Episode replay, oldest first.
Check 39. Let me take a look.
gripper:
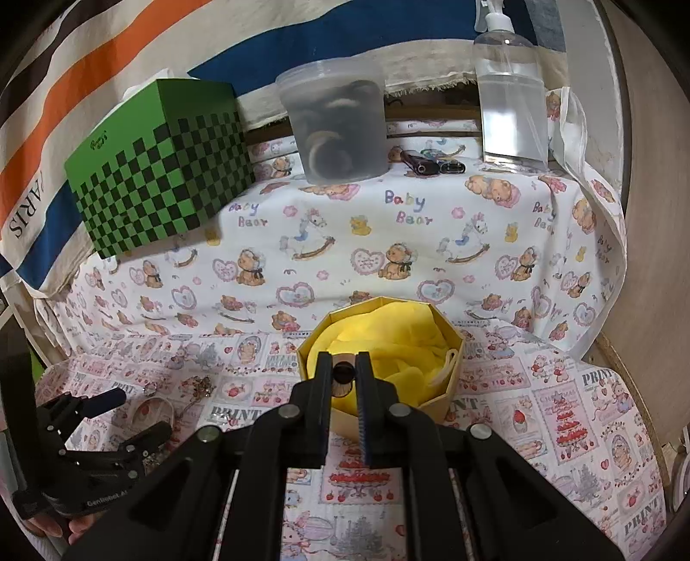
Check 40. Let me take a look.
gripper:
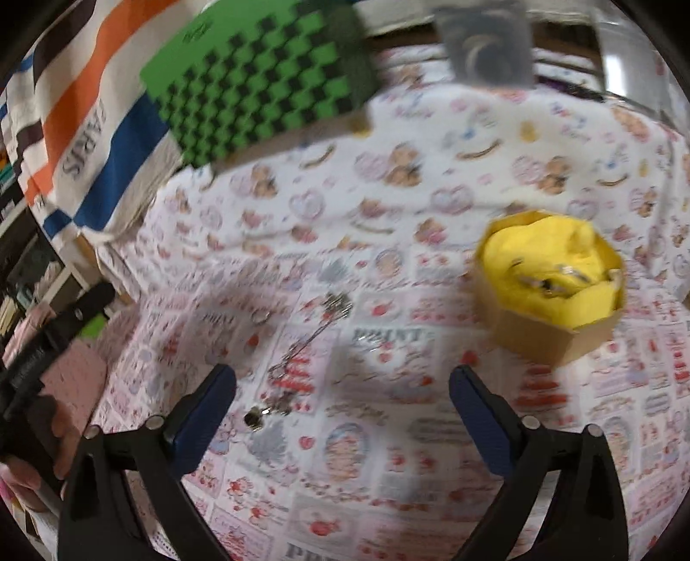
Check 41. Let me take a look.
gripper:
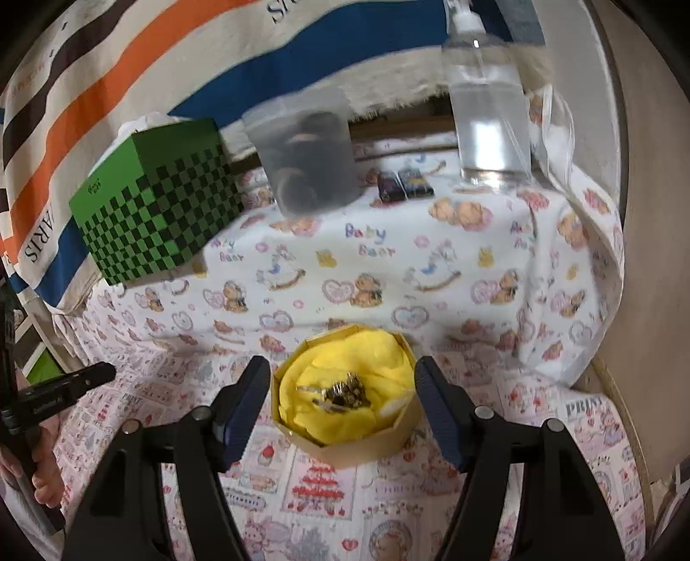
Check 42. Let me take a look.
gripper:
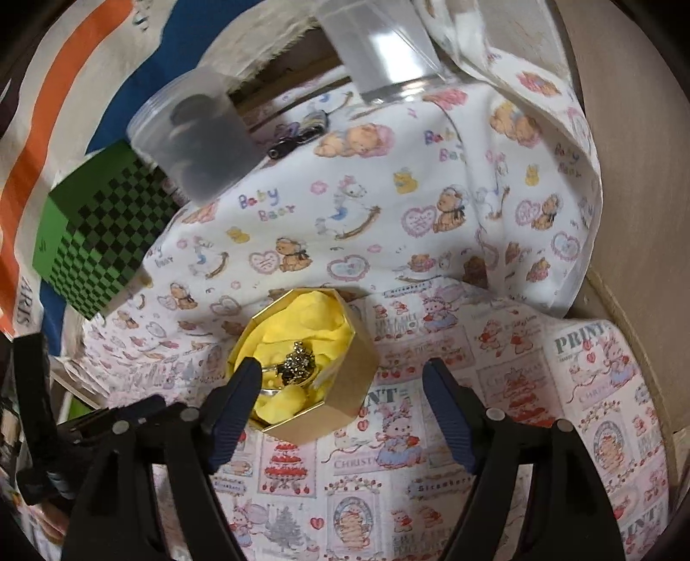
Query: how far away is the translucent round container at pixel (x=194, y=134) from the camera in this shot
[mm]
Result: 150 mm
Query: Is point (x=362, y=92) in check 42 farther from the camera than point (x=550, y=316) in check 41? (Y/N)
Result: N
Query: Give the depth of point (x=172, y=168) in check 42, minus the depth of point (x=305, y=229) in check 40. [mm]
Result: -101 mm
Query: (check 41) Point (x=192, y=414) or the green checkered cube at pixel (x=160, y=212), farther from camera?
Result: the green checkered cube at pixel (x=160, y=212)
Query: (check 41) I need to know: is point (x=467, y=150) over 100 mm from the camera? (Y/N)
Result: Y
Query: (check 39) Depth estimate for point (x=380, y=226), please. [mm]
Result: 201 mm
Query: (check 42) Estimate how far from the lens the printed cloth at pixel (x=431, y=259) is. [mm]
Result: 210 mm
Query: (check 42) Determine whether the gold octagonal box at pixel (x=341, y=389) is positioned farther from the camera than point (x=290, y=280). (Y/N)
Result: N
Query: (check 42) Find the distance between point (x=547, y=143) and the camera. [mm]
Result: 127 mm
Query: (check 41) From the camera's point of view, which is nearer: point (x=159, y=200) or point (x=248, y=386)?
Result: point (x=248, y=386)
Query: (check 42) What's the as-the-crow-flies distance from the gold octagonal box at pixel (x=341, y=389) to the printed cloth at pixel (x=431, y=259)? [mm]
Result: 127 mm
